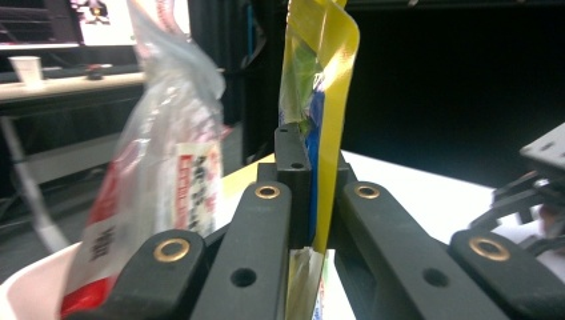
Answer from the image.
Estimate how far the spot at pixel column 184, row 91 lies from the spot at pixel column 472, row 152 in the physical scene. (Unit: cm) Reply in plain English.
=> The straight-line distance between the spot at pixel column 472, row 152 and the spot at pixel column 184, row 91 is 67.7 cm.
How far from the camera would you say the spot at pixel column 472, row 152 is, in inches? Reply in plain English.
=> From the viewpoint of this photo, the spot at pixel column 472, row 152 is 25.4 in away.
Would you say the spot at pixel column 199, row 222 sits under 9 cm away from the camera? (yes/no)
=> No
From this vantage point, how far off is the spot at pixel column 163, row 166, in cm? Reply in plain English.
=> The spot at pixel column 163, row 166 has a depth from the camera of 16.8 cm.
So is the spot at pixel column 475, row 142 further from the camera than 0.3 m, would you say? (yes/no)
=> Yes
